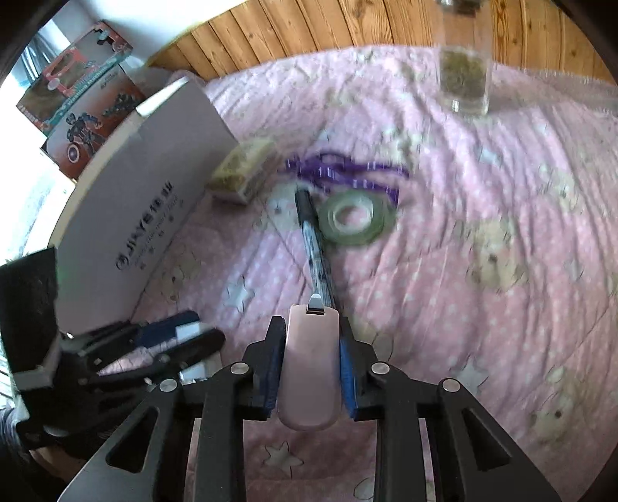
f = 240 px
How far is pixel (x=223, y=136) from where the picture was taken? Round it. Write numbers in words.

ten inches

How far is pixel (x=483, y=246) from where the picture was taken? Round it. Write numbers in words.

five inches

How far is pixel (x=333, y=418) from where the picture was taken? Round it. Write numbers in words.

three inches

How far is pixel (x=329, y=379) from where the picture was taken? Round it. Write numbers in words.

four inches

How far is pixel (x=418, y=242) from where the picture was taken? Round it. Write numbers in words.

six inches

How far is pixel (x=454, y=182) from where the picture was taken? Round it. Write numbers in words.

six inches

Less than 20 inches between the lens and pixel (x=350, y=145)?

yes

